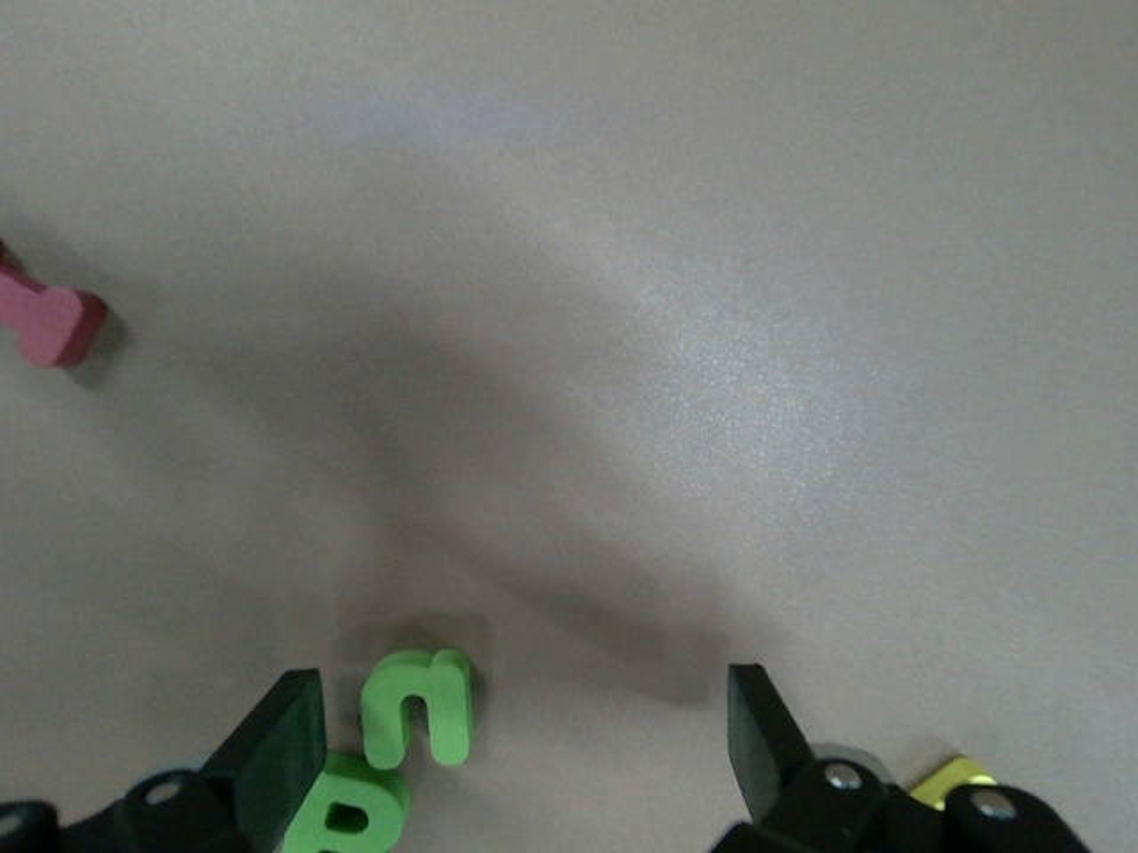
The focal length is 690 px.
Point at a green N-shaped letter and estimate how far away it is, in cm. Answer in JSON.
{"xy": [429, 676], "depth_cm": 14.8}
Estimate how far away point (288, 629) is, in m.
0.15
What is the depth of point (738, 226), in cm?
14.9
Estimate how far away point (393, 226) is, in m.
0.15
